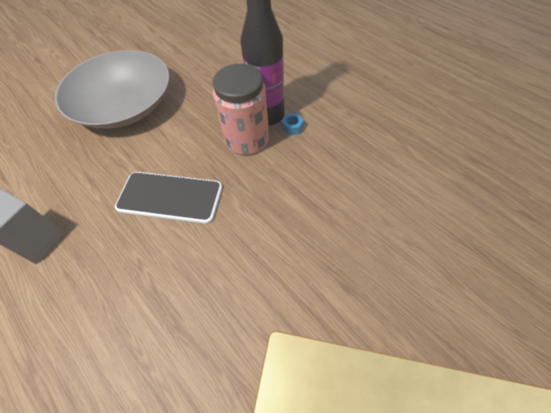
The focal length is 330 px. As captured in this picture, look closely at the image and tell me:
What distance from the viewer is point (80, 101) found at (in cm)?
58.7

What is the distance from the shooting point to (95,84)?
61.1cm

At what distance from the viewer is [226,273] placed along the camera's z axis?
1.406ft

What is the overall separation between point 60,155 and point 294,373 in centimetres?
49.8

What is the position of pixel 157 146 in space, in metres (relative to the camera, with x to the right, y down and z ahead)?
(-0.196, -0.099, 0.547)

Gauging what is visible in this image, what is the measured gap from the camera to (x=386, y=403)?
1.107ft

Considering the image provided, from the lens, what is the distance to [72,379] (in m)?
0.370

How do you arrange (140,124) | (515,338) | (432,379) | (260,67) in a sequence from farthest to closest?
(140,124) > (260,67) > (515,338) > (432,379)

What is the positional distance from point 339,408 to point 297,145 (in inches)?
14.47

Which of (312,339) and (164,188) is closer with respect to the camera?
(312,339)

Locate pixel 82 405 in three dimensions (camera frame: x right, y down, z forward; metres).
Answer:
(-0.210, 0.216, 0.357)

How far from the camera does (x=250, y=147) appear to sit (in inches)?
20.15

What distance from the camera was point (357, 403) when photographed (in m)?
0.338

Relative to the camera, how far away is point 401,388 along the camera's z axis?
0.344 m

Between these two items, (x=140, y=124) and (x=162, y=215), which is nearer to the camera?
(x=162, y=215)

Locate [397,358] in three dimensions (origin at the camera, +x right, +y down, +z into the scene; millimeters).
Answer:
(133, 166, 358)

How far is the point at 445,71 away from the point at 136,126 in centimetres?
57.6

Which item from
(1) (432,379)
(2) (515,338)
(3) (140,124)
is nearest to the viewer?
(1) (432,379)

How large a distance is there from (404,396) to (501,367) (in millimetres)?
118

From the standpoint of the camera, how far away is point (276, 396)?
34.4cm

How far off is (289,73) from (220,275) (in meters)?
0.414

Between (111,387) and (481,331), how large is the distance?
424 mm

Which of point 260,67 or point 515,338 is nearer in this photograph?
point 515,338
